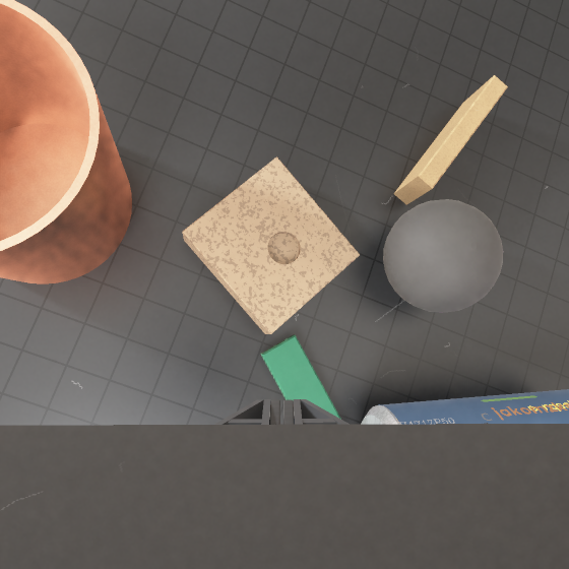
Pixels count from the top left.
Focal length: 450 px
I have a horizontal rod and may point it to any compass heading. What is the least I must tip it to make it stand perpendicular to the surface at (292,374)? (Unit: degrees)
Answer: About 90 deg
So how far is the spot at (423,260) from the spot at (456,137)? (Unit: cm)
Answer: About 8 cm
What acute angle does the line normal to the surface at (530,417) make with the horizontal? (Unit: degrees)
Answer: About 36 deg
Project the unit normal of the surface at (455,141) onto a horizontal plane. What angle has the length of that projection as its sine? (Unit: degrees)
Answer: About 0 deg
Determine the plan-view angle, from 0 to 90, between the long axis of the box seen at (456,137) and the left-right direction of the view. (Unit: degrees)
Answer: About 52 deg
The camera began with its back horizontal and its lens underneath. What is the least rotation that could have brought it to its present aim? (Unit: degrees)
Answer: About 12 deg
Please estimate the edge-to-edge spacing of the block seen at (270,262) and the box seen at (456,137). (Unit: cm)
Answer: About 5 cm
